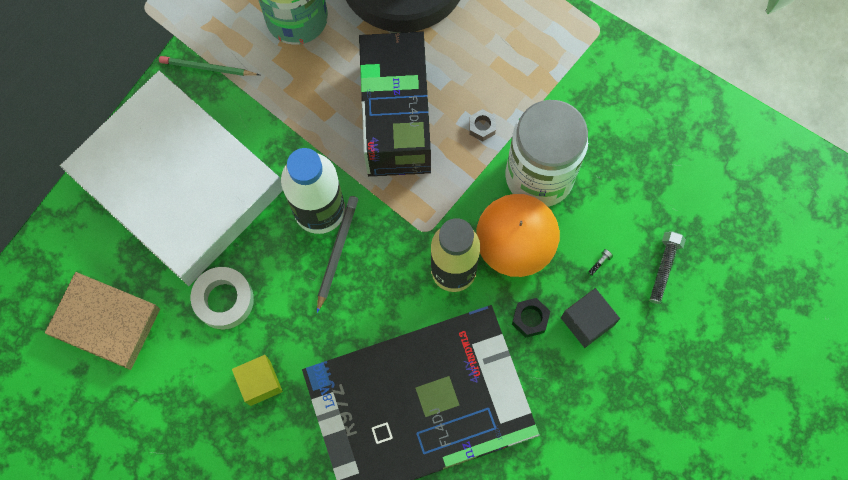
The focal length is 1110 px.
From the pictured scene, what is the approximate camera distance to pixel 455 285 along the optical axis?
1042 mm

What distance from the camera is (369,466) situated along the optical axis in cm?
101.2

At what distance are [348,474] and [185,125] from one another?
1.215 feet

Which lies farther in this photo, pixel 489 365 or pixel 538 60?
pixel 538 60

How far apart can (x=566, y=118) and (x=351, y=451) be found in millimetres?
361

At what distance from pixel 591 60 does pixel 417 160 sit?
0.721 feet

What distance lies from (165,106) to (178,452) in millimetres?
334

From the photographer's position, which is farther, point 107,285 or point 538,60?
point 538,60

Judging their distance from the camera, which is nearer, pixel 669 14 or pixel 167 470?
pixel 167 470

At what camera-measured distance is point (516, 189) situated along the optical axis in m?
1.067

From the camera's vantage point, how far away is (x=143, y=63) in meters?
1.896

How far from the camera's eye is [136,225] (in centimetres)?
105.0

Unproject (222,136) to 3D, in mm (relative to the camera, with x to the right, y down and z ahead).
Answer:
(-196, -100, 1073)

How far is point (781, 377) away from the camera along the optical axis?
3.430 feet

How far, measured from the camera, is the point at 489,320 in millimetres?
1047

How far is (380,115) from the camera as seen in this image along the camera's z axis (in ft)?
3.416

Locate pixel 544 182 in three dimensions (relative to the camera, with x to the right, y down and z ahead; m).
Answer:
(0.110, -0.053, 1.010)
